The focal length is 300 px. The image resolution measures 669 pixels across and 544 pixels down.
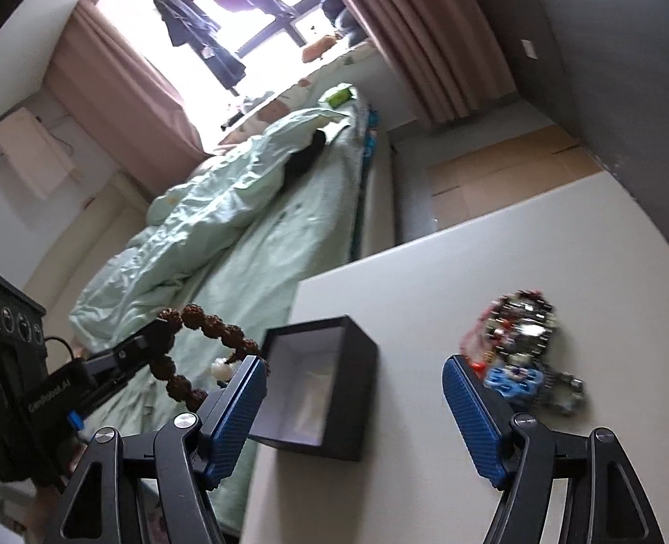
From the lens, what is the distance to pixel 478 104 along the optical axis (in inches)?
51.25

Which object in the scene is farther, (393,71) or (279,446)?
(393,71)

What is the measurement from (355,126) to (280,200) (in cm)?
47.5

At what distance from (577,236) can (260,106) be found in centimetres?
190.1

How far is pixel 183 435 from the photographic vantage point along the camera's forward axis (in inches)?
2.71

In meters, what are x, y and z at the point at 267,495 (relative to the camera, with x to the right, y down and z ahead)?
(-0.069, 0.215, 0.230)

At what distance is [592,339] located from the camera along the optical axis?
0.156m

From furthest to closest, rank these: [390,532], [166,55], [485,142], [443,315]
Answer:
[166,55] → [485,142] → [443,315] → [390,532]

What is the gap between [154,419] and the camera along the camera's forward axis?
442 mm

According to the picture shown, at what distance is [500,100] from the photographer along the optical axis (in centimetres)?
128.7

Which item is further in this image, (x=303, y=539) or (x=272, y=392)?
(x=272, y=392)

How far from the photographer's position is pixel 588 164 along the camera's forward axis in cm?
72.7

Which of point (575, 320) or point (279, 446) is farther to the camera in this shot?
point (279, 446)

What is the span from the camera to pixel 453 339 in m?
0.238

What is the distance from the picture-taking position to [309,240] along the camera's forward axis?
539 millimetres

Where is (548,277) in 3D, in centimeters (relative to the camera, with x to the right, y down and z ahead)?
(18.3, 0.3, 21.2)

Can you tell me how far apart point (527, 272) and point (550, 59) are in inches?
42.42

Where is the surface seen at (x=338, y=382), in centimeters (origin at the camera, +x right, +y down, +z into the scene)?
(0.2, 8.3, 21.8)

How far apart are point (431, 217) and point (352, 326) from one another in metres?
0.924

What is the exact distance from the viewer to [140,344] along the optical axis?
6.03 inches

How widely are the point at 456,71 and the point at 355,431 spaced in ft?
5.229

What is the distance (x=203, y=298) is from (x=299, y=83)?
4.673 ft

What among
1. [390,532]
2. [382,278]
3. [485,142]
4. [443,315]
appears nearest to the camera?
[390,532]
